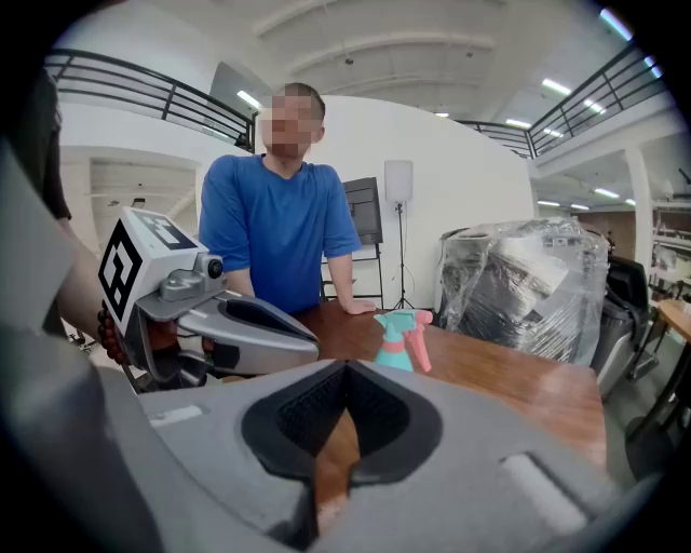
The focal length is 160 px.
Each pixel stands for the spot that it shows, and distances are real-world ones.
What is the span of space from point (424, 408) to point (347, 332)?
47.0 cm

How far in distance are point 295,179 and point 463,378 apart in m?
0.657

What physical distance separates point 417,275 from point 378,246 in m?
0.511

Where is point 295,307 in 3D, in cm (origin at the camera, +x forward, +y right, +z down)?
(66.6, -22.1, 13.2)

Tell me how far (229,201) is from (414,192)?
162.5 centimetres

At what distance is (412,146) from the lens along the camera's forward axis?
1.393 meters

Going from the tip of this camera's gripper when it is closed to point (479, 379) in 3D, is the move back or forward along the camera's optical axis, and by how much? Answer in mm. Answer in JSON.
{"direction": "forward", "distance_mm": 134}

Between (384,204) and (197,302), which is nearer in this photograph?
(197,302)

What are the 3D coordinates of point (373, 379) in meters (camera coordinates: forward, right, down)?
(0.079, 0.014, 0.056)

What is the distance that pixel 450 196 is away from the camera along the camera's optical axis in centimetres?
139.5

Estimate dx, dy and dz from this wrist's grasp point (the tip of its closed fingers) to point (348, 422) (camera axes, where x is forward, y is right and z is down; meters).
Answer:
(0.107, 0.008, 0.187)

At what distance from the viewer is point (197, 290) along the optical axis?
9.7cm

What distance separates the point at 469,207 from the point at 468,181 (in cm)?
28.2

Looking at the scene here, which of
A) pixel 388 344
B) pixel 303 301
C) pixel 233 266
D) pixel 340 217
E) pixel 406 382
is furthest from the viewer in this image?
pixel 303 301

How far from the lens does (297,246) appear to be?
1.701 ft

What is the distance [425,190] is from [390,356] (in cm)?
174.1

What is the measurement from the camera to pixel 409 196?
4.472ft

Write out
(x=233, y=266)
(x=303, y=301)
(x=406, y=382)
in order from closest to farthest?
(x=406, y=382) → (x=233, y=266) → (x=303, y=301)

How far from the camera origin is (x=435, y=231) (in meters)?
1.499

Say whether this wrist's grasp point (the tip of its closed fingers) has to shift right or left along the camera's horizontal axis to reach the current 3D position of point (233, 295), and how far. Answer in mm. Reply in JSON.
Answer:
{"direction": "left", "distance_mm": 103}

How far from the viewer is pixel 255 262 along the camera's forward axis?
47.4 centimetres

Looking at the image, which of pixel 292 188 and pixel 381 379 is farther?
pixel 292 188

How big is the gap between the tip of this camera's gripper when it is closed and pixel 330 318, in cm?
52.5

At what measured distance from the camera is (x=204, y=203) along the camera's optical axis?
324 millimetres

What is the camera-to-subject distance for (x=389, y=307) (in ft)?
5.824

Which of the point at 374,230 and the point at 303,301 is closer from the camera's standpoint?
the point at 303,301

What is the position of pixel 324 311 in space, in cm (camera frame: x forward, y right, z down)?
(68.0, -9.9, 15.1)
